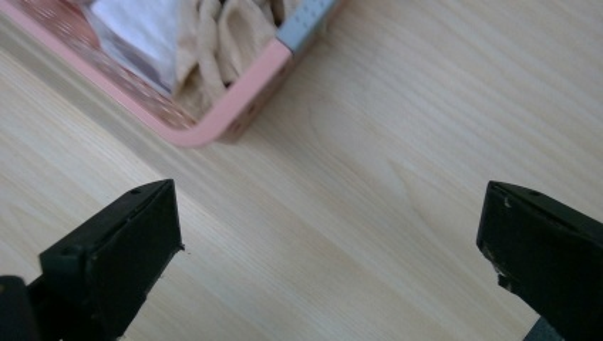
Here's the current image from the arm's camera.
What depth would a depth sensor at the camera report for the point at (437, 43)?
1. 310 mm
2. 217 mm
3. 443 mm
4. 152 mm
-> 2
So how far away from us is the point at (450, 49) in this picture?
1. 426 mm
2. 304 mm
3. 216 mm
-> 3
Estimate the camera's range to the point at (270, 155).
1. 400 mm
2. 65 mm
3. 218 mm
4. 119 mm
-> 3
Along the viewing direction, how far away is the point at (70, 169)?
1. 677 mm
2. 389 mm
3. 1180 mm
4. 223 mm
-> 4
I'd like the distance from the camera to the point at (295, 145).
1. 104 mm
2. 218 mm
3. 453 mm
4. 943 mm
-> 2
What's the camera's distance to the point at (51, 189)?
1. 73 mm
2. 106 mm
3. 223 mm
4. 154 mm
-> 3
